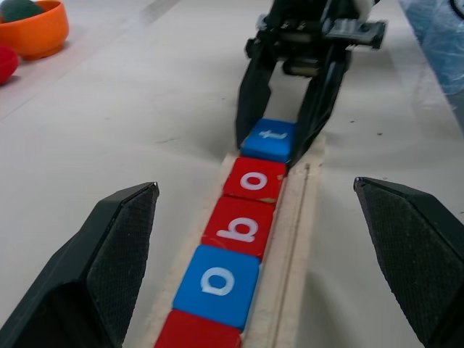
Prompt: So how far away from us is the red block at (184,330) in this picture? I need it in cm. Say it as you would aloud.
Response: Eleven centimetres

Prompt: Let's figure out how wide the blue block at (216,289) is. I need it in cm. Say it as you would aloud.
Response: Three centimetres

Prompt: What's the depth to the blue block at (216,289)? I need it in cm. Say it as you would aloud.
Response: Twelve centimetres

Prompt: How far does the blue block at (216,289) sit from the red block at (184,330)? I need it in cm. Say it as you would aloud.
Response: Two centimetres

